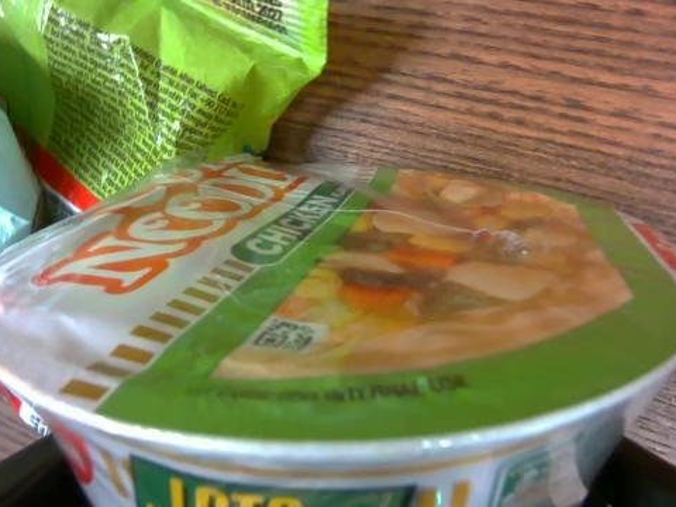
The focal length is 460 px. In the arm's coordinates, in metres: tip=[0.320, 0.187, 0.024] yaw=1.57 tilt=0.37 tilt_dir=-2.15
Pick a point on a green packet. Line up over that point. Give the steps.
Green packet: pixel (138, 82)
Going straight down, the gripper lands at: (380, 347)
Offset right in the image ≈ -0.053 m
Offset up in the image ≈ 0.069 m
Image right, in the arm's axes = (cos(yaw), sin(yaw)) = (cos(1.57), sin(1.57)) = (0.001, 1.000)
Image up, in the arm's axes = (-sin(yaw), cos(yaw)) = (-1.000, 0.001)
Move = offset right × image right + offset up × image up = -0.053 × (0.001, 1.000) + 0.069 × (-1.000, 0.001) = (-0.069, -0.053) m
Goal = tip + move = (0.320, 0.187) + (-0.069, -0.053) = (0.251, 0.134) m
Distance to move = √((-0.069)² + (-0.053)²) = 0.087 m
Lined up already (within 0.02 m)? 0.087 ≥ 0.02, so no
